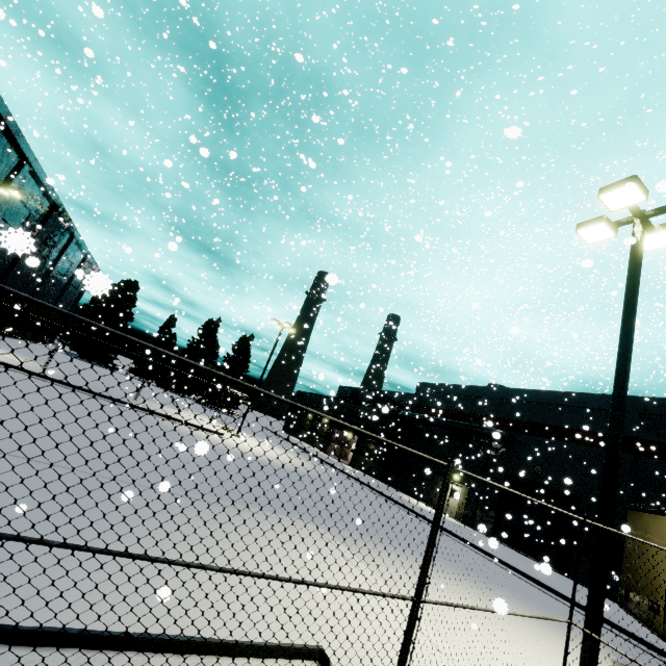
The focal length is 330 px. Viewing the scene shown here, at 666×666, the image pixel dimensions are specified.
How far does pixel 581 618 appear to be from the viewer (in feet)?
39.9

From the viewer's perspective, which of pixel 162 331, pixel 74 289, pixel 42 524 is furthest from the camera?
pixel 74 289

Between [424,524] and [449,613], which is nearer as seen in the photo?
[449,613]

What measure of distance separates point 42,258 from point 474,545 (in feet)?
180

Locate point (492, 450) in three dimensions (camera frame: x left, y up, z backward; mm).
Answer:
(-12554, -9201, -26172)

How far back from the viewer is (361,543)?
1112cm

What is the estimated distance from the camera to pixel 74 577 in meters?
4.16

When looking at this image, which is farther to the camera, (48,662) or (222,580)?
(222,580)

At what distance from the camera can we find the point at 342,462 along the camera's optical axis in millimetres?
40281

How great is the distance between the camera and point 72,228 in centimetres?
4359

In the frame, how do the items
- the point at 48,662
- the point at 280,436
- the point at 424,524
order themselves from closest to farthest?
1. the point at 48,662
2. the point at 424,524
3. the point at 280,436

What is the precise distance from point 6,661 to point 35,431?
9157mm

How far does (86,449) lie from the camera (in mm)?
10133

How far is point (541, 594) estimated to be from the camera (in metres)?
13.5

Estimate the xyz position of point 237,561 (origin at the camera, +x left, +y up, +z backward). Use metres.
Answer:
(1.76, -4.21, -6.14)

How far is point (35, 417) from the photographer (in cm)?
1137

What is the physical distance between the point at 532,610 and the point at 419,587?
1071cm

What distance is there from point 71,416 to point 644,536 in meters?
19.6

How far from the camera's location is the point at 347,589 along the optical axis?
356 centimetres

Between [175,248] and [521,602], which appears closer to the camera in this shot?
[175,248]

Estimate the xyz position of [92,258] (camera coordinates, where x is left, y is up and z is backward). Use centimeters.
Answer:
(4106, 1268, -5675)

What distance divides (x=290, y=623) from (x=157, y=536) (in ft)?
9.19

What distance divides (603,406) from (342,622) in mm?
23056
